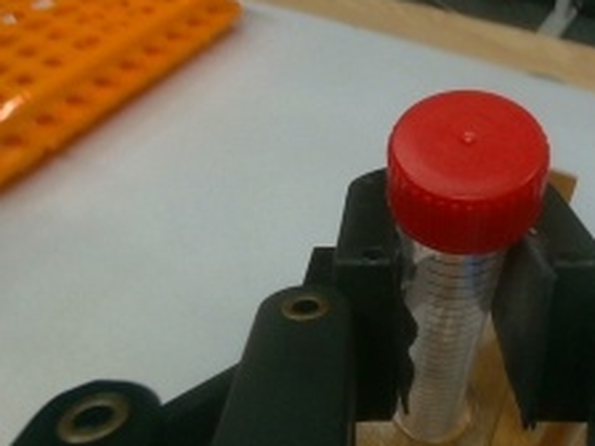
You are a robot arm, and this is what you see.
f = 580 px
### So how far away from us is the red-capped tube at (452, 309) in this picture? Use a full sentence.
From where the picture was taken, the red-capped tube at (452, 309) is about 0.086 m away.

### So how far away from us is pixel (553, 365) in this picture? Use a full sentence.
From where the picture was taken, pixel (553, 365) is about 0.074 m away.

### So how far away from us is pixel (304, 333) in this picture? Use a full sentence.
From where the picture was taken, pixel (304, 333) is about 0.066 m away.

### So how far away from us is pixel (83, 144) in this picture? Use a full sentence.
From where the picture was taken, pixel (83, 144) is about 0.376 m away.

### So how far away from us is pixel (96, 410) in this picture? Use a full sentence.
From where the picture was taken, pixel (96, 410) is about 0.063 m away.

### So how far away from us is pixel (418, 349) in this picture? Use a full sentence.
From where the picture was taken, pixel (418, 349) is about 0.095 m away.

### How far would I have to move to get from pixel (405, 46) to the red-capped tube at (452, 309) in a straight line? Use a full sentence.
The real-world distance between pixel (405, 46) and the red-capped tube at (452, 309) is approximately 0.376 m.

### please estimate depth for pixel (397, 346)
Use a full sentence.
Pixel (397, 346) has a depth from the camera of 0.076 m.

